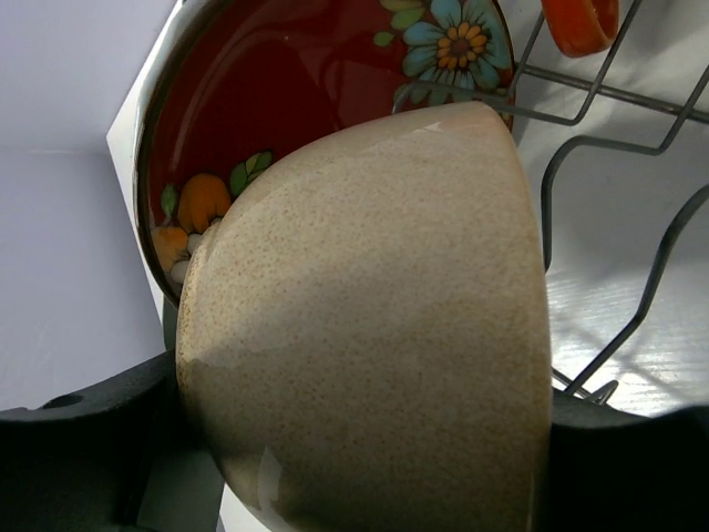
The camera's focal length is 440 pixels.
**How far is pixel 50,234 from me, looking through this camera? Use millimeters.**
535 millimeters

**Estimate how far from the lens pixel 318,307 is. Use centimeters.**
7.2 centimeters

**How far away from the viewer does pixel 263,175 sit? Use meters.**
0.093 meters

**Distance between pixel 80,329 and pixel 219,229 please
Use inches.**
21.2 inches

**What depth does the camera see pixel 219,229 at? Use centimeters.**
9.1 centimeters

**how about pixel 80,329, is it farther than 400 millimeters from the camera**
yes

